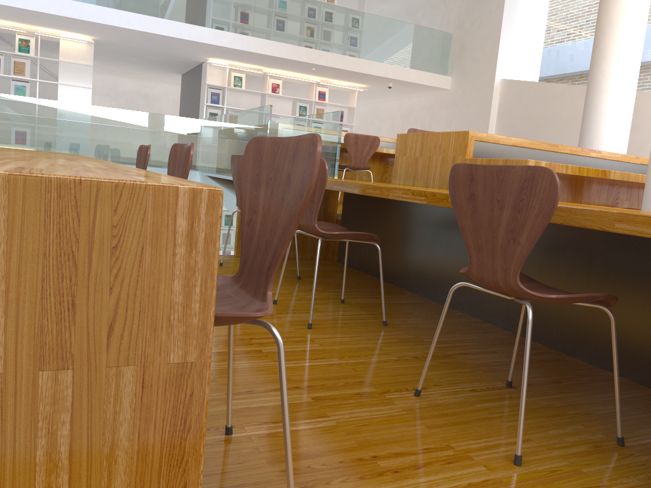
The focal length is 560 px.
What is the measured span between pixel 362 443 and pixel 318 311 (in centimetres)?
126

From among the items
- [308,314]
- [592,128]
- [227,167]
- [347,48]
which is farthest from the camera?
[347,48]

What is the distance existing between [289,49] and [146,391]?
8759 millimetres

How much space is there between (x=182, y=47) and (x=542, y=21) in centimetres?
552

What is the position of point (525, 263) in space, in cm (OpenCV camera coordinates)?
(88, 9, 249)

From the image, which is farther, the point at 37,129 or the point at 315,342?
the point at 37,129

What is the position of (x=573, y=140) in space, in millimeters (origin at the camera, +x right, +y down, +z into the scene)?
(3406, -1426, 7734)

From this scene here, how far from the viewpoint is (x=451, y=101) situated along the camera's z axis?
9.96m

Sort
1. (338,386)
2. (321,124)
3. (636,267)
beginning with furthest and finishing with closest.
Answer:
(321,124)
(636,267)
(338,386)

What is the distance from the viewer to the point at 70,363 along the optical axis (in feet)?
1.47

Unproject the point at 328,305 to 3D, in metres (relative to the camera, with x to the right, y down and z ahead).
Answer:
(0.02, 0.30, 2.73)

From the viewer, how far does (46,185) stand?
0.42m

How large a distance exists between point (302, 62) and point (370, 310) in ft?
22.7

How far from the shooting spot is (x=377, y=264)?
11.8ft

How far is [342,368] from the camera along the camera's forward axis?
1.86 metres

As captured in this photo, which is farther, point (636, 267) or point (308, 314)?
point (308, 314)

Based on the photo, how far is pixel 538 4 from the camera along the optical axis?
8.71 meters

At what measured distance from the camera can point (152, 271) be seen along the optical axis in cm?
46

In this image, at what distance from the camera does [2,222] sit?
0.41 meters

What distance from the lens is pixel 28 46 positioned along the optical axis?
26.9 feet

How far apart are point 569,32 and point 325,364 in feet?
26.2

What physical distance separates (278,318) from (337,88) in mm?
8763

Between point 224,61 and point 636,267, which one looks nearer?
point 636,267
